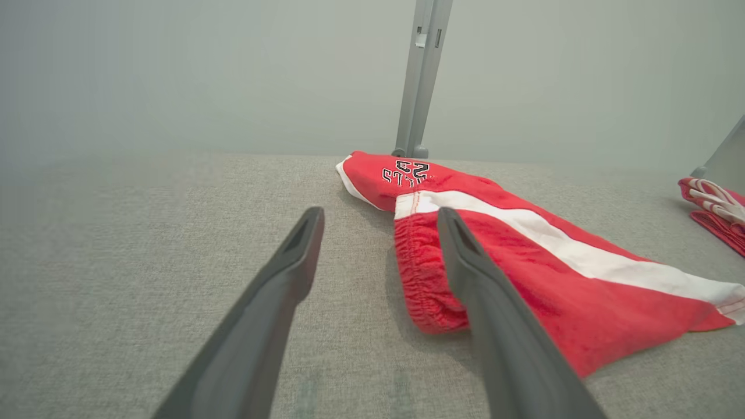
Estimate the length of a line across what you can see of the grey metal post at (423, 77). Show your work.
Physical size ≈ 6.5 cm
Edge pixels: (405, 75), (435, 79)
Size in the image = sqrt((435 - 405)^2 + (79 - 75)^2) = 30 px
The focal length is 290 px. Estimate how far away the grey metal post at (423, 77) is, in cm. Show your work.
Depth = focal length * physical size / size in the image = 290 * 6.5 / 30 = 62.8 cm
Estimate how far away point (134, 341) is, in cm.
15.2
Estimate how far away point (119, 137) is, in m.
0.553
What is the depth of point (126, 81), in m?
0.499
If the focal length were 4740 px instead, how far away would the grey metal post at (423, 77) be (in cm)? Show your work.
Depth = focal length * physical size / size in the image = 4740 * 6.5 / 30 = 1027.0 cm
